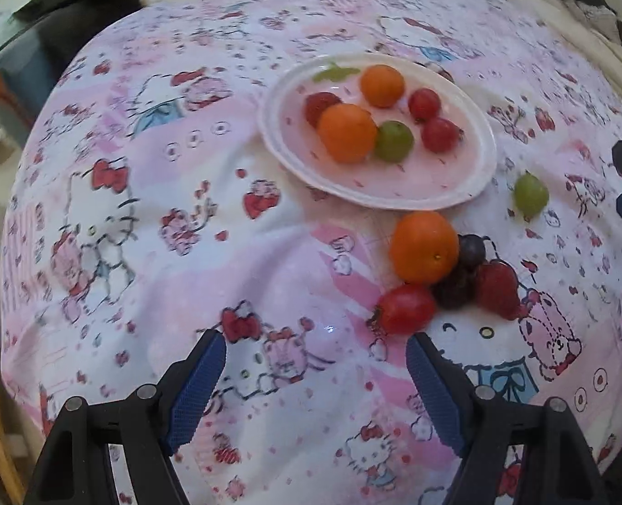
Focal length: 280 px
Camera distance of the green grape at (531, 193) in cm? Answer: 16.5 cm.
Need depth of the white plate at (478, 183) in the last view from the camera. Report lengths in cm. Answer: 17.2 cm.
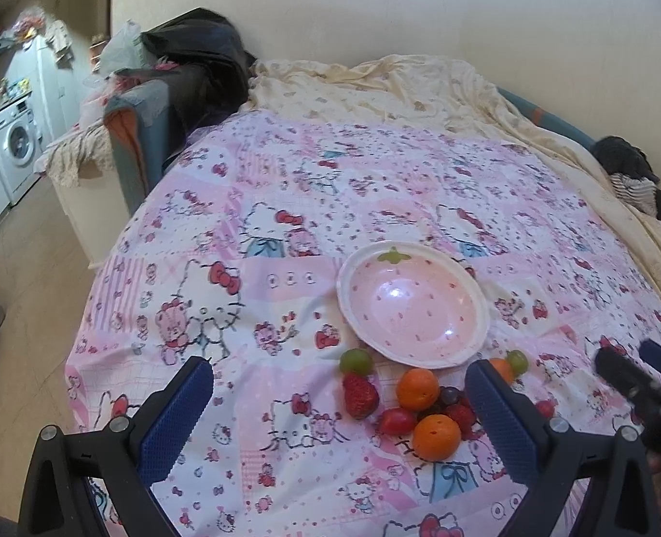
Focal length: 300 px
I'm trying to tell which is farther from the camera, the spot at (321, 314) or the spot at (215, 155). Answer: The spot at (215, 155).
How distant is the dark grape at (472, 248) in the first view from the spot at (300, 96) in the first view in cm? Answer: 19.1 cm.
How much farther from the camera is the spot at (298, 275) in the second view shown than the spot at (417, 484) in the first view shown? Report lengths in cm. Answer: 27.0 cm.
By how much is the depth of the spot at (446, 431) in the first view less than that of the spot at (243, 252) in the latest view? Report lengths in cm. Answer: 30.2 cm.
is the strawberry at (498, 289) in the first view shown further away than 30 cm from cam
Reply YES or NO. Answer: NO.
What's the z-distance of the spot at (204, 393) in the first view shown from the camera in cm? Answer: 8.5 cm.
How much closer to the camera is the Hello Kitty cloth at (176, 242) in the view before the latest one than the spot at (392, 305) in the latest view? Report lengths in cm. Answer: 18.9 cm.
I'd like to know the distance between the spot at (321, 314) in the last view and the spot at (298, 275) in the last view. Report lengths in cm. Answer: 5.9 cm.
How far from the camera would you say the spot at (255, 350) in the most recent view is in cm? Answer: 29.2 cm.
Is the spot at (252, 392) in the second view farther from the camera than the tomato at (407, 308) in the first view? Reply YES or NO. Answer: YES.
